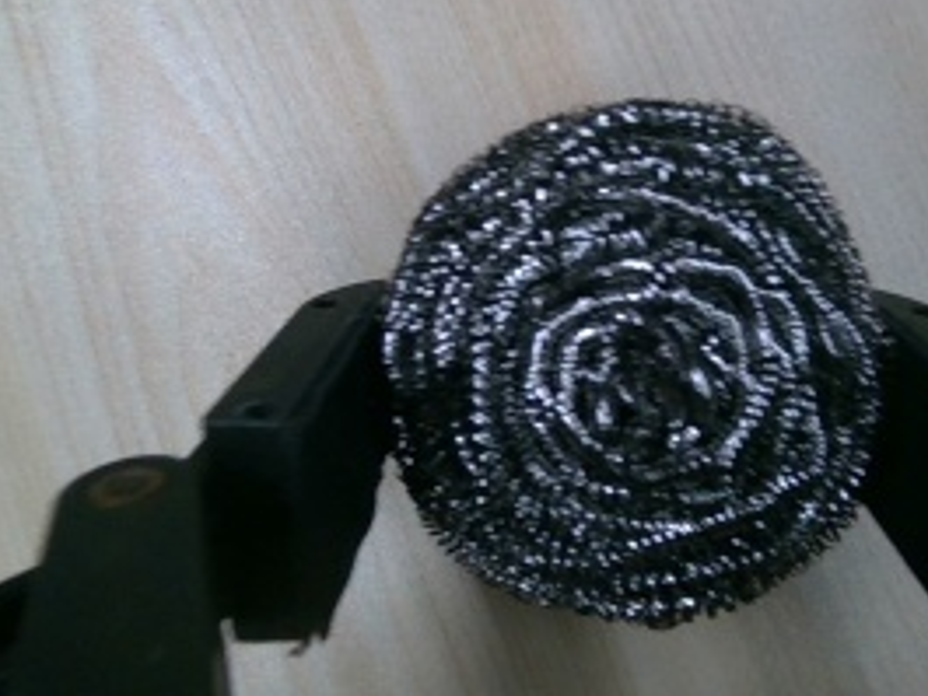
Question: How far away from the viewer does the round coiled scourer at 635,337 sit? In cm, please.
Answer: 7.4 centimetres

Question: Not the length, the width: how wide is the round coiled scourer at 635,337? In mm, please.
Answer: 50 millimetres

